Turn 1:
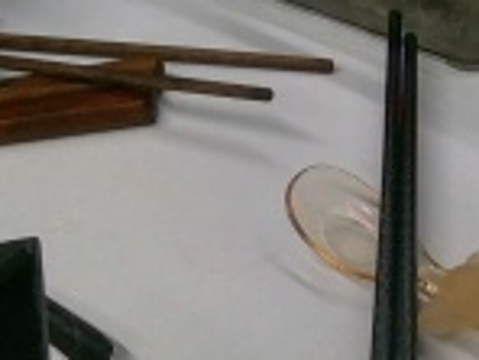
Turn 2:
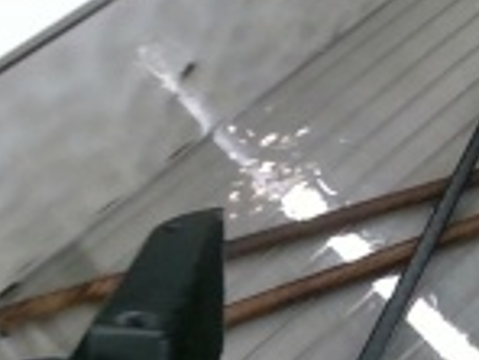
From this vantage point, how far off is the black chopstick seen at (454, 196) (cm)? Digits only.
21.3

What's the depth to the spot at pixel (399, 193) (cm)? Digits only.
21.7

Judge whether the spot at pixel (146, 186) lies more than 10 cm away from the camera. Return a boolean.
true

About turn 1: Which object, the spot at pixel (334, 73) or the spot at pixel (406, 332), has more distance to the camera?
spot at pixel (334, 73)

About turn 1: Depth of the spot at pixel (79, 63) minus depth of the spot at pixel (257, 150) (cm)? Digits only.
6.5

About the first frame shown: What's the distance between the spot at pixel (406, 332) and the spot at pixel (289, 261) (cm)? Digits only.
4.5

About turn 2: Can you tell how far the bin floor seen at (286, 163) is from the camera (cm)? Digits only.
23.5

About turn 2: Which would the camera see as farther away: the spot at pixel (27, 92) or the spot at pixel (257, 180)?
spot at pixel (257, 180)

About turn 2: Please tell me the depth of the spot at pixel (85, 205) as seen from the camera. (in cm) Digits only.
22.8

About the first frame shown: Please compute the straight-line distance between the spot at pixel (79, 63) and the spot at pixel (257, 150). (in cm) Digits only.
10.4

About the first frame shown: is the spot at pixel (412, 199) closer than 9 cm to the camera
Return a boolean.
false

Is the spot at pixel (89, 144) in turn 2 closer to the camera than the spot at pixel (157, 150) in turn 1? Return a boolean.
true

